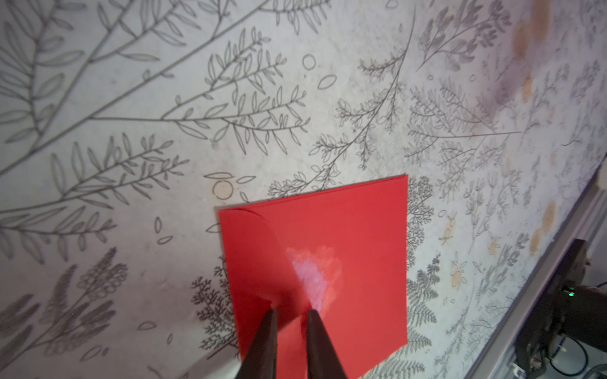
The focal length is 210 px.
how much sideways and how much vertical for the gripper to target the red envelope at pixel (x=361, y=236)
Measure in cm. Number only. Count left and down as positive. -3.5, -1.8
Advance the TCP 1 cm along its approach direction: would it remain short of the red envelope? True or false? true
